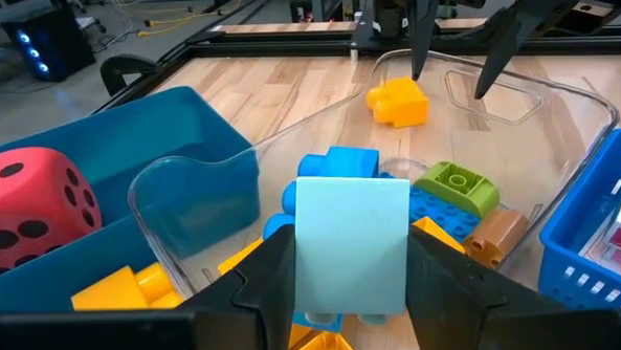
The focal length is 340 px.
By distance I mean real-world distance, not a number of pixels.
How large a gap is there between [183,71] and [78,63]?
3.46m

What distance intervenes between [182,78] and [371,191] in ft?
1.85

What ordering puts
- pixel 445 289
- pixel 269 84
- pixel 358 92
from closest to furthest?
1. pixel 445 289
2. pixel 358 92
3. pixel 269 84

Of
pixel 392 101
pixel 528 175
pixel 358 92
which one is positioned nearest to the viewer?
pixel 528 175

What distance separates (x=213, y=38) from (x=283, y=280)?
68.8 cm

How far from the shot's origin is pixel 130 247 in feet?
0.77

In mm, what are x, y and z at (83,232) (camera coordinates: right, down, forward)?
(-178, 45, 268)

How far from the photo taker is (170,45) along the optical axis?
3.39 metres

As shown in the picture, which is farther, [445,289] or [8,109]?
[8,109]

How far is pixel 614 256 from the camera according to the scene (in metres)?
0.20

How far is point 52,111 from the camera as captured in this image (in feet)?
8.61

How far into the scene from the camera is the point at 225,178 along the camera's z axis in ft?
0.83

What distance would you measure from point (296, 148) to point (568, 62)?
1.363 feet

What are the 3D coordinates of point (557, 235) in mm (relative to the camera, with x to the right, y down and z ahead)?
(154, 38, 205)

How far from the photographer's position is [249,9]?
3.95 m

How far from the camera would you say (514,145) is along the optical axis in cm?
34.4

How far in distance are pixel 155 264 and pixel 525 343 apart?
0.808 ft

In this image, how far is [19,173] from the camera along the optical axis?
249mm

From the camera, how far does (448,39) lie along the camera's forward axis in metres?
0.52

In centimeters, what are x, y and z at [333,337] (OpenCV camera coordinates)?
(1.3, 9.2, 18.9)

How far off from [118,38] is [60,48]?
76.2cm

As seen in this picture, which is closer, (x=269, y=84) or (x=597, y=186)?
(x=597, y=186)

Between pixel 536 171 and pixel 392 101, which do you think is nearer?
pixel 536 171
